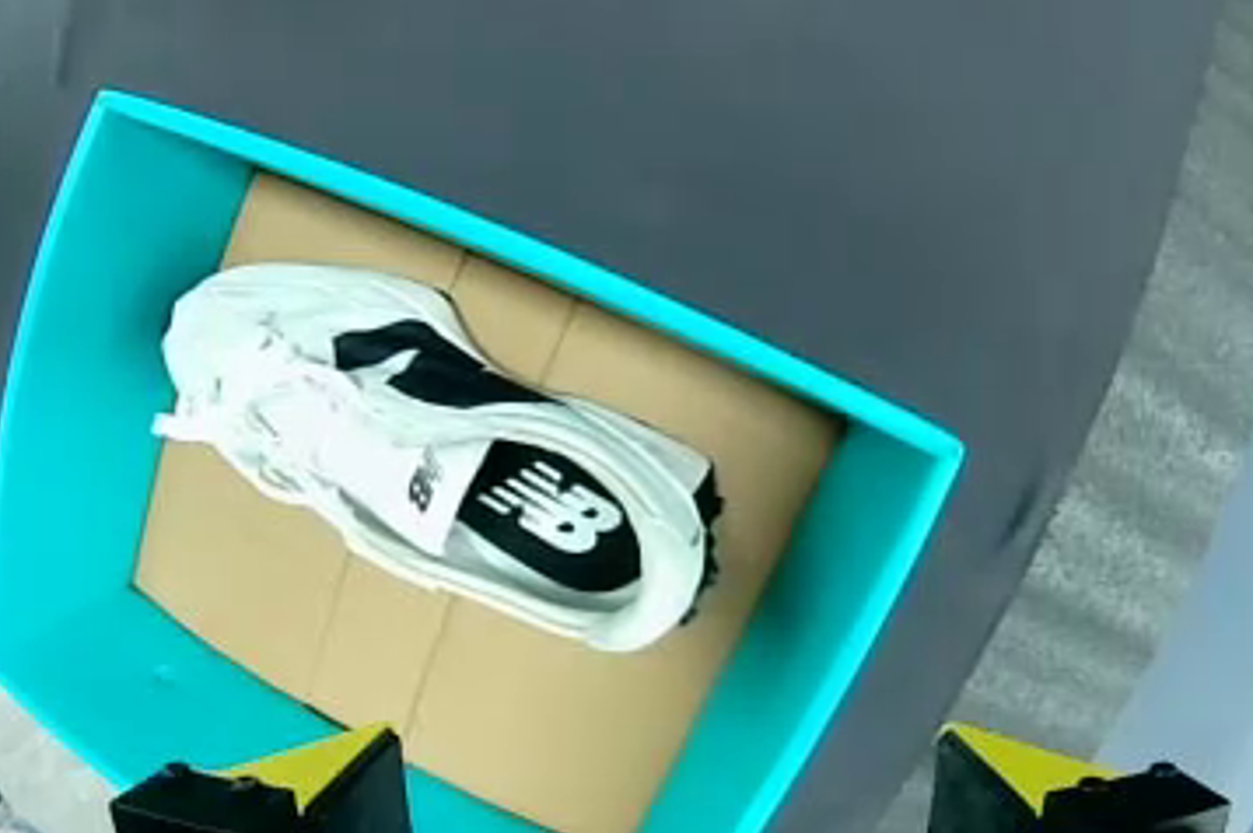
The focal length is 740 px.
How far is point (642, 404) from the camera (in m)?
0.360
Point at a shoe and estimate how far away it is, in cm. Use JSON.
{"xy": [341, 386], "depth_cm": 26.7}
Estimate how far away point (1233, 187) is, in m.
0.344
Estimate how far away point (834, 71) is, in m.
0.341
